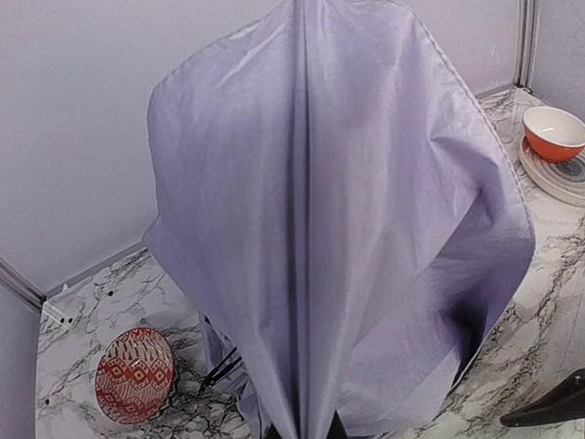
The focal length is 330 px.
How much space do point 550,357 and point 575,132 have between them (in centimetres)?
36.8

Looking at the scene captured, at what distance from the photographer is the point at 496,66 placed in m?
0.60

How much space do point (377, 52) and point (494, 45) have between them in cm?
73.0

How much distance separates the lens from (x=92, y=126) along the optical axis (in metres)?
0.42

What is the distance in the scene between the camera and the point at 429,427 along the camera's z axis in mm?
254

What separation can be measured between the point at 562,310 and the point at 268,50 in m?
0.40

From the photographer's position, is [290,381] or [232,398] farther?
[232,398]

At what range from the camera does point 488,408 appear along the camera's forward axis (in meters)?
0.25

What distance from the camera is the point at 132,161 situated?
48.1 centimetres

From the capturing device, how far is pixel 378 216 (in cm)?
6.4

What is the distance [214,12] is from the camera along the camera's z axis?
38.8cm

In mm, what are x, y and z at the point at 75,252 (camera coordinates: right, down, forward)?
(-410, 58, 534)

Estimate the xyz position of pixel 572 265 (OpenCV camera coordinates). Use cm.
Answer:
(35.0, 5.4, 31.0)

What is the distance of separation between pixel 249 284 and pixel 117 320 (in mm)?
477

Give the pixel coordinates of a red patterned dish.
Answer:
(133, 375)

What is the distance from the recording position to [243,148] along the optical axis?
0.220 ft

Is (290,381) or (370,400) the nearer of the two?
(290,381)

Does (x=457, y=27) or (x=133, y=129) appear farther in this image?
(x=457, y=27)
